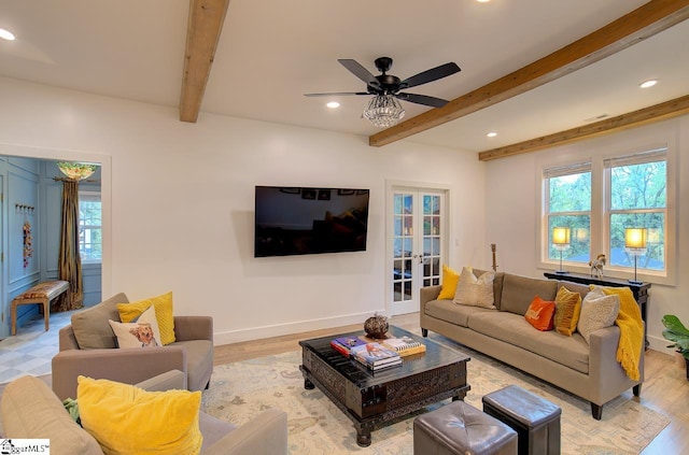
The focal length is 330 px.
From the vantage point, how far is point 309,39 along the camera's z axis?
244 centimetres

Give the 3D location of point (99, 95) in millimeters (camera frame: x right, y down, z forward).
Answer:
(-2550, -1378, 3467)

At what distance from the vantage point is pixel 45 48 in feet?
8.47

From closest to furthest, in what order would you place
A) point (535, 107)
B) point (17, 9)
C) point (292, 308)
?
1. point (17, 9)
2. point (535, 107)
3. point (292, 308)

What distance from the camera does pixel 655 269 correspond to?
13.3ft

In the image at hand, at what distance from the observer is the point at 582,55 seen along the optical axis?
2404 millimetres

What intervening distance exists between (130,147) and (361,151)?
292cm

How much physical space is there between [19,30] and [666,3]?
4.16 meters

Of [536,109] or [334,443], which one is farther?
[536,109]

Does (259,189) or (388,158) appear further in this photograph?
(388,158)

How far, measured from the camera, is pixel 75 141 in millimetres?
3387

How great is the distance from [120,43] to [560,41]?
10.8ft

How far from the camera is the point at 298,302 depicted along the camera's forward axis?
454 centimetres

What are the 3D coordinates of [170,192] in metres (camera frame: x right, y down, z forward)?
(-1.98, -0.41, 3.80)

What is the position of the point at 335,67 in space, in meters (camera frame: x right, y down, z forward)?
(-0.08, -1.38, 2.86)

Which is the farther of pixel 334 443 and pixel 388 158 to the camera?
pixel 388 158

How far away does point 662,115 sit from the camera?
12.3 ft

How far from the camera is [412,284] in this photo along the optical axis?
18.2 ft

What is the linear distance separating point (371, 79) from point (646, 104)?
346cm

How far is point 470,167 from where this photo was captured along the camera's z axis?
6082mm

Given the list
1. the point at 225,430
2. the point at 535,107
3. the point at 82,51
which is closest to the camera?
the point at 225,430

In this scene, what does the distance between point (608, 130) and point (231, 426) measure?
528cm

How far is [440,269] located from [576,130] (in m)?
2.85
